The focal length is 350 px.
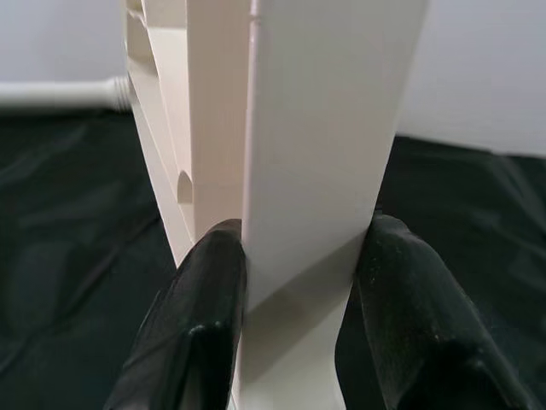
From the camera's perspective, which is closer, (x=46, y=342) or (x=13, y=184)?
(x=46, y=342)

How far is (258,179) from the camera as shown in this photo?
6.9 centimetres

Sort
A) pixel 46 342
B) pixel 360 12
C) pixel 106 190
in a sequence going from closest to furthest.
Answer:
pixel 360 12 → pixel 46 342 → pixel 106 190

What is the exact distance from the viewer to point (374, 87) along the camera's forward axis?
6.8cm

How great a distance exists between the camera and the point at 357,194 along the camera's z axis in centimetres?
7.5

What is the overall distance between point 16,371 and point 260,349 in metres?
0.15

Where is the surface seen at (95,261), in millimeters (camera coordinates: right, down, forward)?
(-116, 42, 229)

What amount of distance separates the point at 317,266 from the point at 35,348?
0.18 meters

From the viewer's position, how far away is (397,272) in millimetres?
67

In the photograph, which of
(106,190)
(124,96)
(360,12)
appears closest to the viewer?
(360,12)

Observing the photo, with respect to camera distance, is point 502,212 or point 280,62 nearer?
point 280,62

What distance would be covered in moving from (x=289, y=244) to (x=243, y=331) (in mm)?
29

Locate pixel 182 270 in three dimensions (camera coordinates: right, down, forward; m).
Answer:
(-0.018, 0.014, 0.069)

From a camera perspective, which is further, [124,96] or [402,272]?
[124,96]

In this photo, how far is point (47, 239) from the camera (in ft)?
0.80

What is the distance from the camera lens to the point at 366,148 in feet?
0.23

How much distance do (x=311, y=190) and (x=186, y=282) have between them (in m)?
0.03

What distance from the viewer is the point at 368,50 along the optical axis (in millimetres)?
65

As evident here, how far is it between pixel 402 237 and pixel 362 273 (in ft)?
0.05

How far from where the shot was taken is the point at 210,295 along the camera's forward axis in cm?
6.0

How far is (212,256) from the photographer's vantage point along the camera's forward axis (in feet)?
0.23

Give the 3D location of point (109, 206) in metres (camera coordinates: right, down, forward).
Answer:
(-0.130, 0.006, 0.279)
